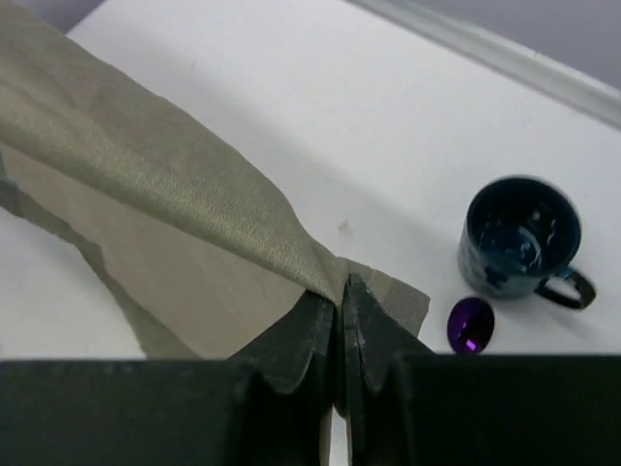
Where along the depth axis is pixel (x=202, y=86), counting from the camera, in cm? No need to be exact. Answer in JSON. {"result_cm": 59}
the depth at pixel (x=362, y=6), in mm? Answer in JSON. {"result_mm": 620}
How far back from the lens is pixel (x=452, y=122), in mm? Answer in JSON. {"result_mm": 526}
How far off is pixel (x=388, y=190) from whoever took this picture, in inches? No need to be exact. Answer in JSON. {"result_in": 20}
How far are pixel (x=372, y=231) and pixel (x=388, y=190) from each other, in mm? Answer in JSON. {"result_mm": 49}
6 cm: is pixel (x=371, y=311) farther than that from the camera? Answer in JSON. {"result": true}
